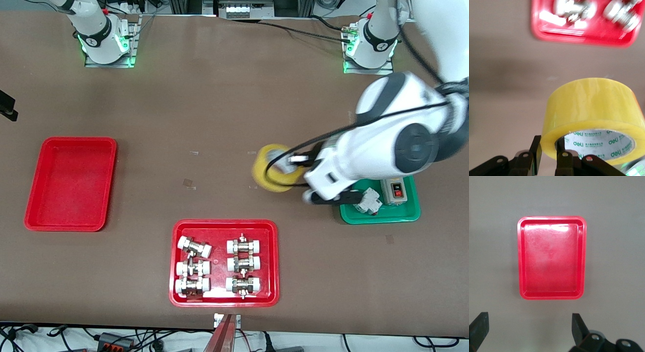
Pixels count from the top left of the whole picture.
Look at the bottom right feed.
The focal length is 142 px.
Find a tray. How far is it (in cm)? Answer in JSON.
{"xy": [551, 257], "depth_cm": 58.7}
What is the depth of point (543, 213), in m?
0.558
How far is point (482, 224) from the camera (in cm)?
56.5
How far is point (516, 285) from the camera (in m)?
0.610
